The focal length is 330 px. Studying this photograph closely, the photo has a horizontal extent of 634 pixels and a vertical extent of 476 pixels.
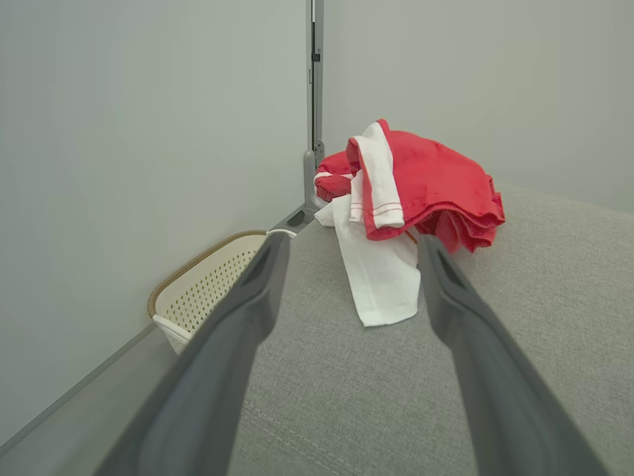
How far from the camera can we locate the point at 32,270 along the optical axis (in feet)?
1.40

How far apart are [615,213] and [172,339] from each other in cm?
69.9

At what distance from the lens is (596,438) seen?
194mm

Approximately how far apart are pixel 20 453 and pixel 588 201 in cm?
117.7

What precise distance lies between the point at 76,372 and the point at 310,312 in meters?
0.46

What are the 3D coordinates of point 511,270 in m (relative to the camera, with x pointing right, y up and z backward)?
(0.199, -0.033, -0.314)

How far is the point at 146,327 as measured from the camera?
24.14 inches

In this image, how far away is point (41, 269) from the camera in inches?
17.19

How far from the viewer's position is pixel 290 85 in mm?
777

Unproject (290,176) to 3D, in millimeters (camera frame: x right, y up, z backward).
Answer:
(-72, 168, -888)

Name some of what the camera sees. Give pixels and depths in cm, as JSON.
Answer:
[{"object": "perforated cream basket", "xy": [211, 283], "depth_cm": 69.8}, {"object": "garment", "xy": [428, 184], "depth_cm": 26.3}]

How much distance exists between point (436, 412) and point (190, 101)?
0.57 m

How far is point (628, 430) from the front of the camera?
0.19 m

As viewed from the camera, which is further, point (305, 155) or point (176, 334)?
point (305, 155)

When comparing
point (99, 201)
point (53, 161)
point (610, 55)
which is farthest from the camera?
point (610, 55)

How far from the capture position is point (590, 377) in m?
0.22

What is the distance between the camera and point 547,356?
23.8 cm

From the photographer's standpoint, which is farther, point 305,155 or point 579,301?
point 305,155
